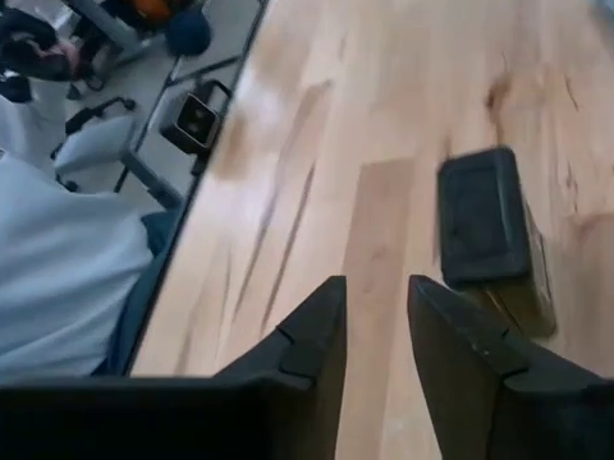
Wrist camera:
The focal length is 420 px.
I wonder if the spot at (253, 357) is further away from the camera than the spot at (477, 179). Yes or no? no
Let me know the depth of the tin at (485, 219). Answer in mm. 150
Which is the more faraway one, the spot at (363, 73) or the spot at (399, 406)? spot at (363, 73)
Range to the spot at (462, 323)? Answer in mm. 75
